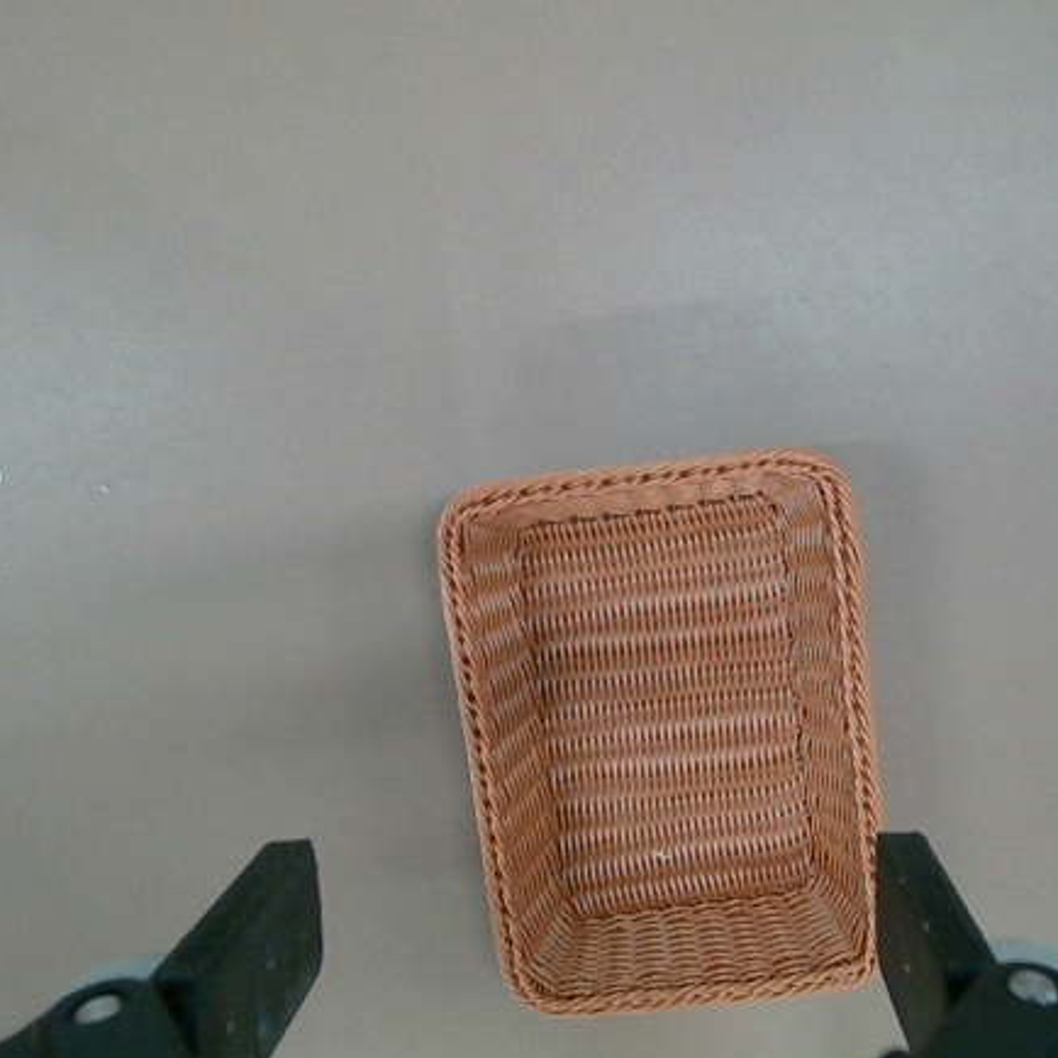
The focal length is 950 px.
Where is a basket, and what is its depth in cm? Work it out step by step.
Position in the image: (659, 649)
Opposite edges: (639, 465), (699, 1003)
Size in the image = sqrt((699 - 639)^2 + (1003 - 465)^2) = 541 px
Actual size ≈ 33.1 cm
Depth = focal length * actual size / size in the image = 950 * 33.1 / 541 = 58.1 cm
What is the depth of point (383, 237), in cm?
58.3
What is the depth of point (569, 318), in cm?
58.6
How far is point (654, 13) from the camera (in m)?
0.559
